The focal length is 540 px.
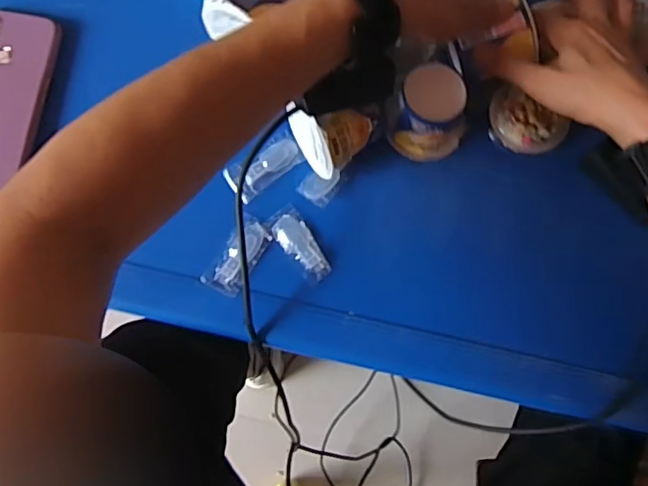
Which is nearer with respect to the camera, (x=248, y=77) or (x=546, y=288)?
(x=248, y=77)

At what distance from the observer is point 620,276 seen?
0.413 m

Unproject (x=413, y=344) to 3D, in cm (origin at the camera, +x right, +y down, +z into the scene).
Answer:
(7.4, 8.3, 43.6)

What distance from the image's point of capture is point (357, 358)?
1.447ft

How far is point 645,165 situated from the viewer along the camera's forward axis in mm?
330

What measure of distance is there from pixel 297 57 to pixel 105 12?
316mm

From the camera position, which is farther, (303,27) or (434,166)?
(434,166)

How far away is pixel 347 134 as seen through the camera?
40.0cm

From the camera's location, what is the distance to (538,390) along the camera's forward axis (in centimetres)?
42.5

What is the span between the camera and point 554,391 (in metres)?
0.423

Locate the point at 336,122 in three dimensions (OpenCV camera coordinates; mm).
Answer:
(10, -89, 394)

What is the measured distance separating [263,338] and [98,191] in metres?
0.211

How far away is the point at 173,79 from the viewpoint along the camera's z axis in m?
0.272

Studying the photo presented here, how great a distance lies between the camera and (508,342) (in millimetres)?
428

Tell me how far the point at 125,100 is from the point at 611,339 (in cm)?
38.6

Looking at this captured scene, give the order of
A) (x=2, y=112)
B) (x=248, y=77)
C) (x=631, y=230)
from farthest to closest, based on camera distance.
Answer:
(x=2, y=112) > (x=631, y=230) > (x=248, y=77)

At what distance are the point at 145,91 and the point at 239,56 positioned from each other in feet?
0.170

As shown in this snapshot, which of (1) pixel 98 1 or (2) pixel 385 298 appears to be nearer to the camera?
(2) pixel 385 298

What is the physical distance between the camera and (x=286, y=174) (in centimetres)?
45.1

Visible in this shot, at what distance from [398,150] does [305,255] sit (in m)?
0.117

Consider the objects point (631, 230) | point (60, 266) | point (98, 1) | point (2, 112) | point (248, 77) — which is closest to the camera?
point (60, 266)

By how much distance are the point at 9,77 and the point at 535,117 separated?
43.7 centimetres

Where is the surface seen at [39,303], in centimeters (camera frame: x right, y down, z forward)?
(-12.8, 2.7, 25.0)
